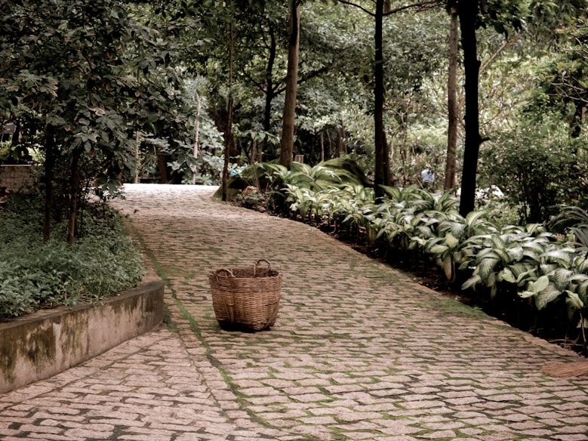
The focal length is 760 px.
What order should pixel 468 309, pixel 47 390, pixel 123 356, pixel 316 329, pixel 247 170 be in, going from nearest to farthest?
pixel 47 390 < pixel 123 356 < pixel 316 329 < pixel 468 309 < pixel 247 170

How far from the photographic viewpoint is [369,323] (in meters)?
7.48

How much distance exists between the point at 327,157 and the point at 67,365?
77.8 ft

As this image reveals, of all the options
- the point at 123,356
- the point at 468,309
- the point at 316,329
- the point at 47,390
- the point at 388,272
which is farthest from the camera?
the point at 388,272

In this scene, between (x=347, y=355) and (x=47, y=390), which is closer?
(x=47, y=390)

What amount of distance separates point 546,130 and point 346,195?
3.64 metres

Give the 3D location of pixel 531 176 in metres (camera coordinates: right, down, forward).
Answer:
(3.49, -0.65, 11.12)

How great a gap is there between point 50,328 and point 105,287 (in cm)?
102

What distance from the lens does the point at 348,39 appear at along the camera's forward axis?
56.7 feet

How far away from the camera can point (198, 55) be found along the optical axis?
1626 cm

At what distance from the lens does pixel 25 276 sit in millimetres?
5663

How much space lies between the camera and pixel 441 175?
70.1 ft

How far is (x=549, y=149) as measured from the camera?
1107 centimetres

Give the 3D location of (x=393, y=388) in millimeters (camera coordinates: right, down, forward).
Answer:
(725, 1222, 5500)

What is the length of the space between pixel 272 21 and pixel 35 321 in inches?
516

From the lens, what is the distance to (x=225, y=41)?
1730 cm

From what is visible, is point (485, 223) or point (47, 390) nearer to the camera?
point (47, 390)

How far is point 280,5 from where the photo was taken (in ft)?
53.7

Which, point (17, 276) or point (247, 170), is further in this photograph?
point (247, 170)

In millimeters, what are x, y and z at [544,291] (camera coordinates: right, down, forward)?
(2396, 675, 7231)

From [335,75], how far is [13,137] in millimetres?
11894

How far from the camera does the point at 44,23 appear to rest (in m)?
6.44

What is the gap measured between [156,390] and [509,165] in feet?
24.7
